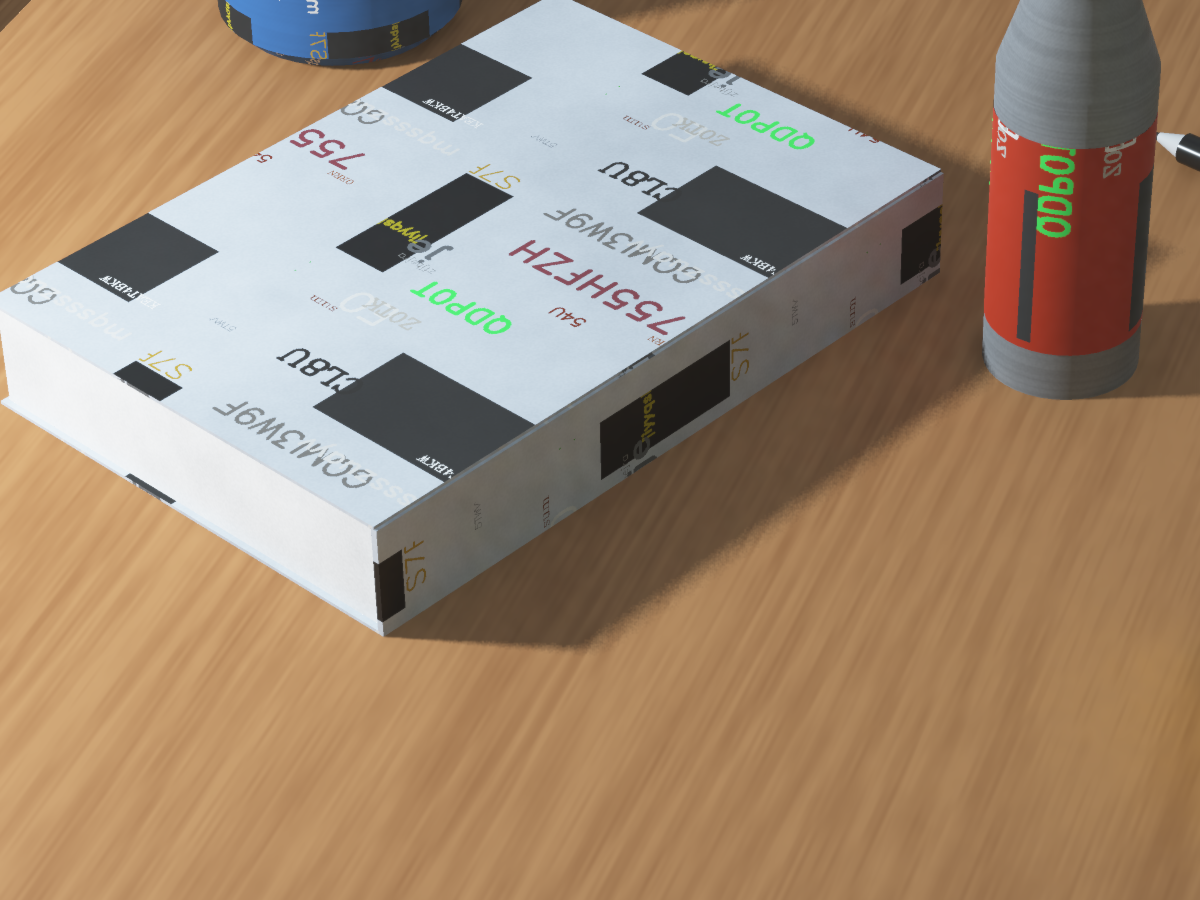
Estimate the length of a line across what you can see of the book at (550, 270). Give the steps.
Real span ~ 23.2 cm
Endpoints: (144, 489), (832, 119)
Span in the image = sqrt((832 - 144)**2 + (489 - 119)**2) = 781 px
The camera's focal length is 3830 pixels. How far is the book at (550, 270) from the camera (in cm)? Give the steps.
Distance from the camera = focal length * real span / span in the image = 3830 * 23.2 / 781 = 113.8 cm
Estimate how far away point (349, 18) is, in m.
1.196
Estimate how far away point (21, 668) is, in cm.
97.5
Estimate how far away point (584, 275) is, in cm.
105.1
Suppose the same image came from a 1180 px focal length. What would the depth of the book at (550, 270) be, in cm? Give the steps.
Distance from the camera = focal length * real span / span in the image = 1180 * 23.2 / 781 = 35.1 cm
